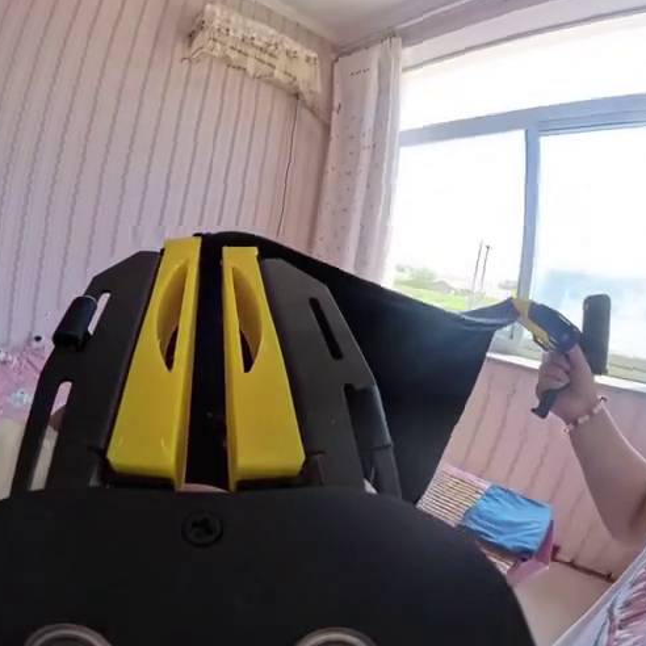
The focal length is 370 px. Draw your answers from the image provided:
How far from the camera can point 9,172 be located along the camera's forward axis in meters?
1.348

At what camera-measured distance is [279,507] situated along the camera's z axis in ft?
0.189

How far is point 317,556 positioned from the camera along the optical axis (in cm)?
5.3

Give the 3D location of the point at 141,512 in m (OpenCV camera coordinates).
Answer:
(-0.026, 0.031, 0.051)

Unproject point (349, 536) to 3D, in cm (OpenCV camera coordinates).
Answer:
(0.6, 3.4, 5.7)

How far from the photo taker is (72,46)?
53.16 inches

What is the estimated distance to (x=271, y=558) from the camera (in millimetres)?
51

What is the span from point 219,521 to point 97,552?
0.063ft

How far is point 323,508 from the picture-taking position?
5.9cm

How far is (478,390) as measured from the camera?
2149mm

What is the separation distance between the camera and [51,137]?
4.766 feet

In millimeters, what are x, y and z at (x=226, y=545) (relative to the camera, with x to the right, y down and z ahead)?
(-12, 35, 51)

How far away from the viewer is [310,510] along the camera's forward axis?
5.8 cm
